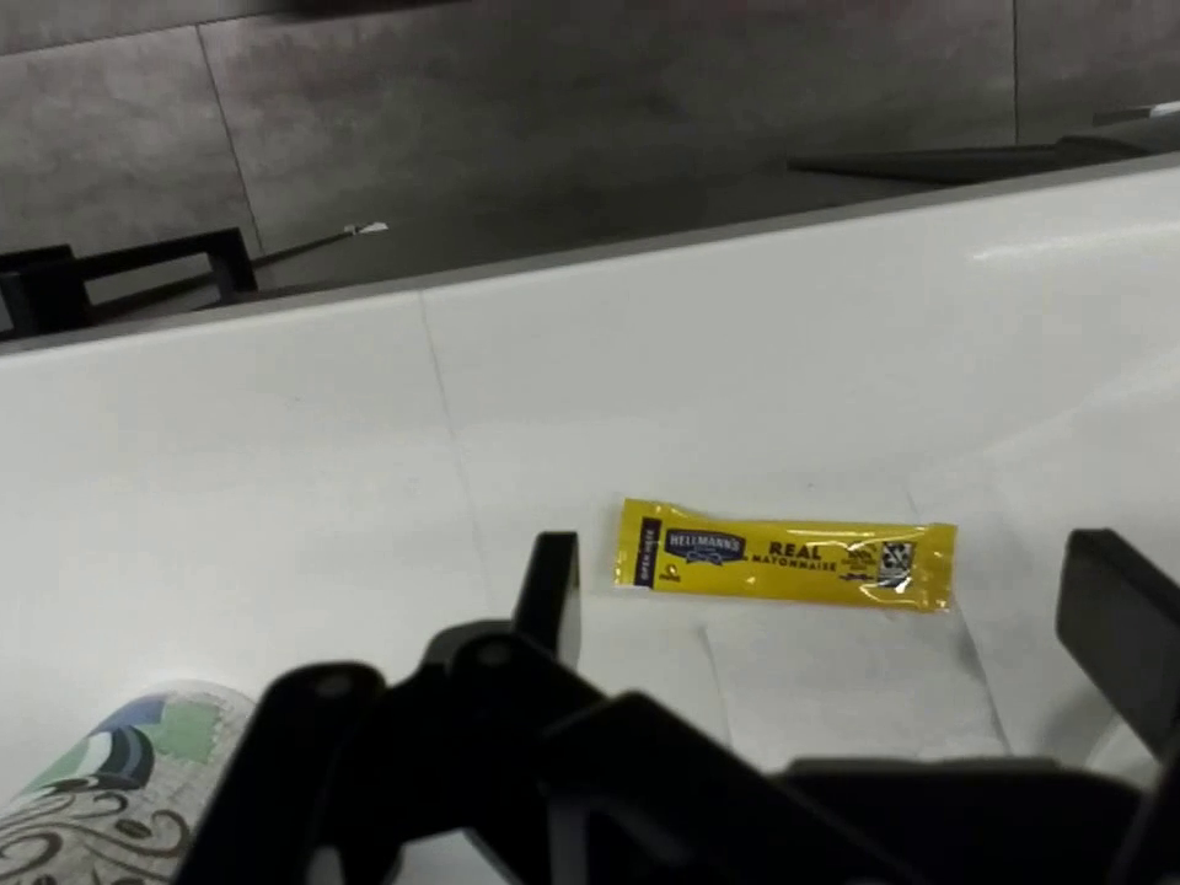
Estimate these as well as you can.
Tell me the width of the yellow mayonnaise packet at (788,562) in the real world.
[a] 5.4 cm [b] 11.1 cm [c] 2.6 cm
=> [c]
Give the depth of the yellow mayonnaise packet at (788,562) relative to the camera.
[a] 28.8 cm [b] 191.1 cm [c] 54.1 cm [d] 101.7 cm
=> [a]
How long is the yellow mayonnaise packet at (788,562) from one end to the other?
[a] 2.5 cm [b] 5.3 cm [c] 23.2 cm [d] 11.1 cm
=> [d]
